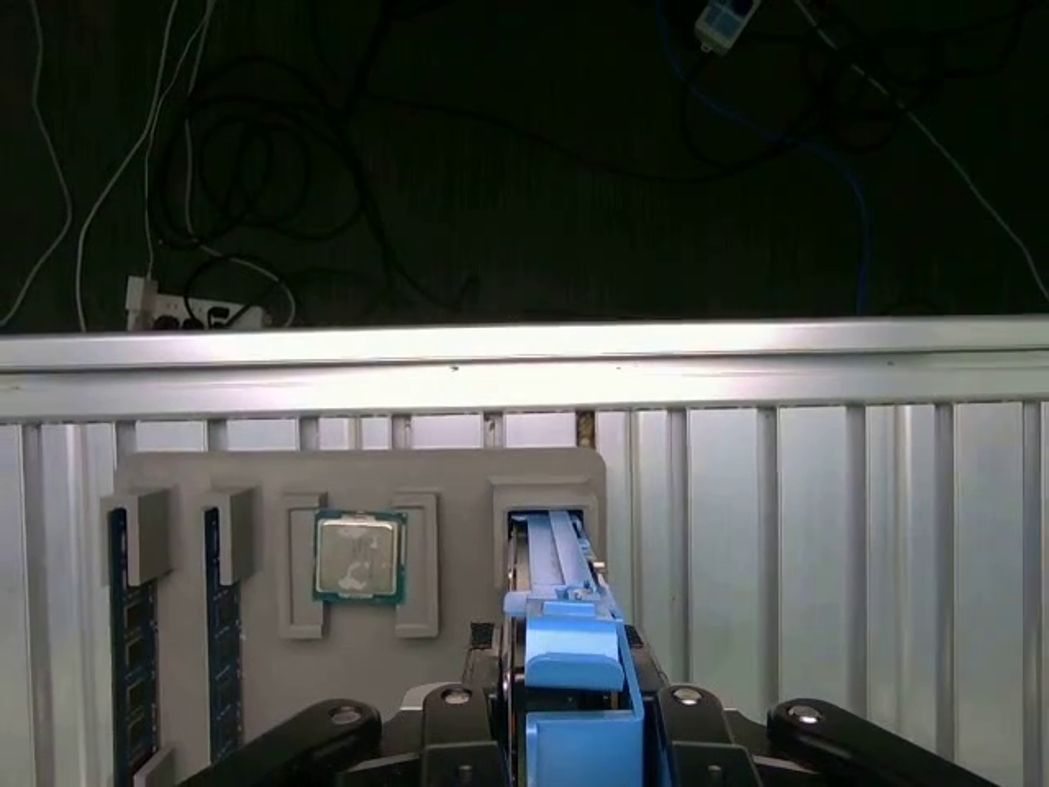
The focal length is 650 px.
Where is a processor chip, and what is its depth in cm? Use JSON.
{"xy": [358, 559], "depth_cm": 26.1}
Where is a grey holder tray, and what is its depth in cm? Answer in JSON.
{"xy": [445, 476], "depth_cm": 27.1}
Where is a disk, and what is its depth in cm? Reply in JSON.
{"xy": [566, 658], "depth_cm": 12.0}
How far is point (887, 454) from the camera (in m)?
0.28
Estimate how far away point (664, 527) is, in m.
0.28
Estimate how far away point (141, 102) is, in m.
1.10
